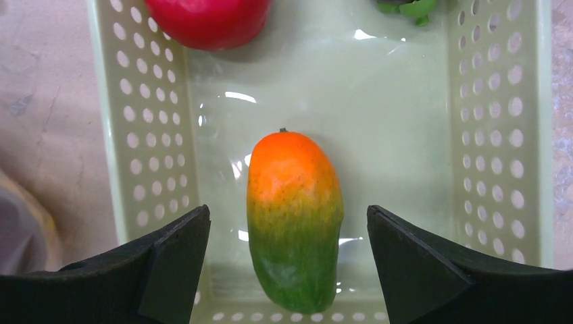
> Looking at this photo, what's the depth of the spot at (153, 123)? Use centimeters. Reply in plain English.
The spot at (153, 123) sits about 18.1 centimetres away.
> Given the spot at (73, 39) and the spot at (501, 40), return the one closer to the camera. Reply in plain English.
The spot at (501, 40).
> Judging by depth only, is the spot at (253, 33) nearer to the viewer than the spot at (171, 229)?
No.
> How far does the camera sit from the spot at (76, 63)? Use centimeters. Reply in plain English.
That's 23.8 centimetres.
> I want to know how far the spot at (92, 148) is from the camera. Use centimeters. Reply in plain English.
24.3 centimetres.
> How distant is the spot at (92, 148) from the spot at (171, 229)? Use centimeters. Reply in plain English.
It comes to 18.5 centimetres.
